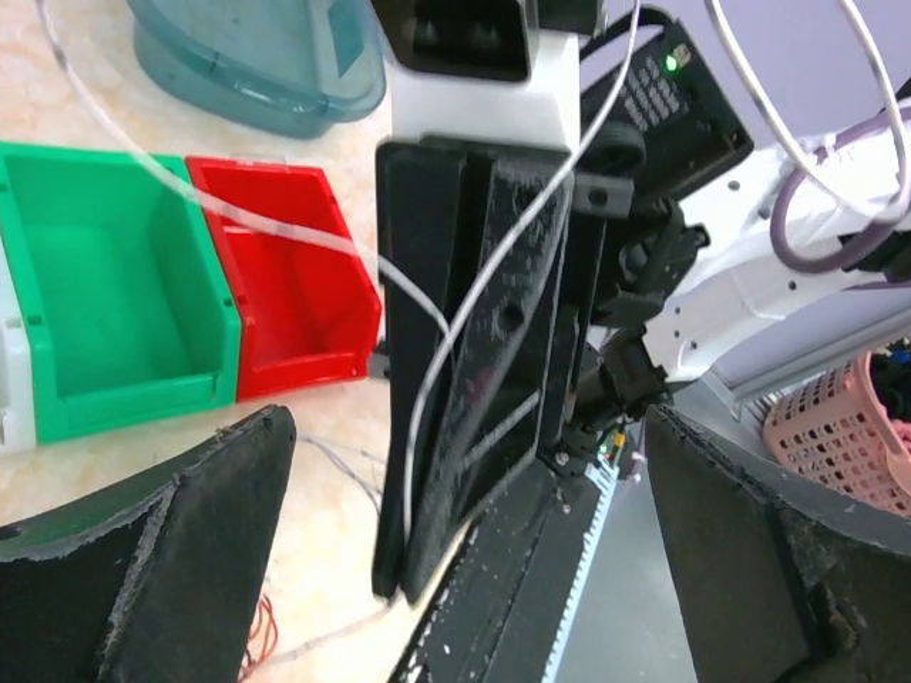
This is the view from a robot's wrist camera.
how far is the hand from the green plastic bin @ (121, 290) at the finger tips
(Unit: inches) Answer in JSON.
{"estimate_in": 15.8}
